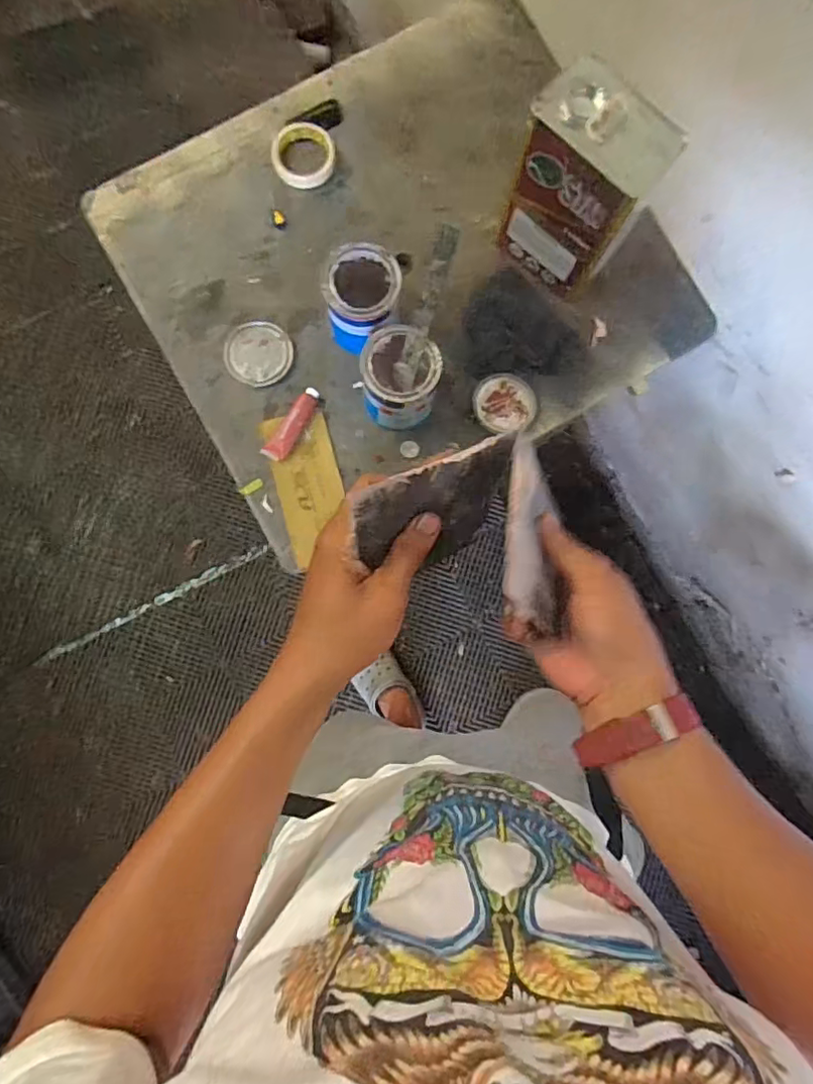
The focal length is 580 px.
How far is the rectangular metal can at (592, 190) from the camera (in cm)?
77.1
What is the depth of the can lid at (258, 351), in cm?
87.7
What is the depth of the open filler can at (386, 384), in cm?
82.2
